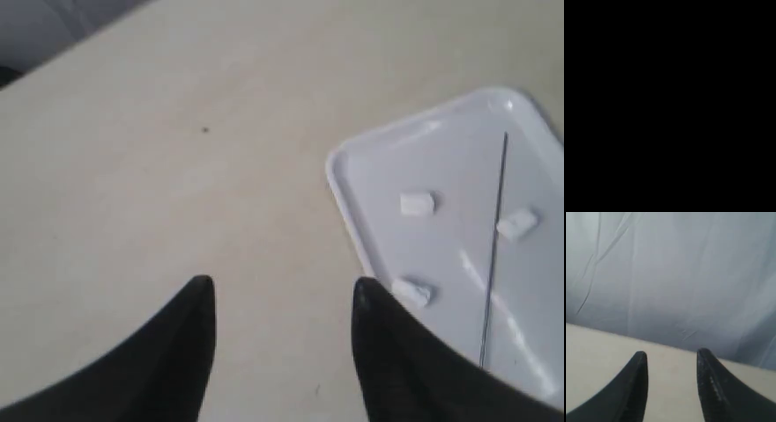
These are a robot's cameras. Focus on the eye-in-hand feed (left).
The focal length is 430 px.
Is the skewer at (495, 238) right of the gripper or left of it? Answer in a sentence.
Measured against the claw, the skewer at (495, 238) lies right.

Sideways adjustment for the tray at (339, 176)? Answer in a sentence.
Seen from the wrist camera, the tray at (339, 176) is offset from the fingertips by 0.055m right.

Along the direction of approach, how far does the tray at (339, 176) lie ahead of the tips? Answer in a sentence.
Along where the gripper points, the separation between its tips and the tray at (339, 176) is 0.292m.

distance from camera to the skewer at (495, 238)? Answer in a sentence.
The skewer at (495, 238) has a depth from the camera of 0.366m.

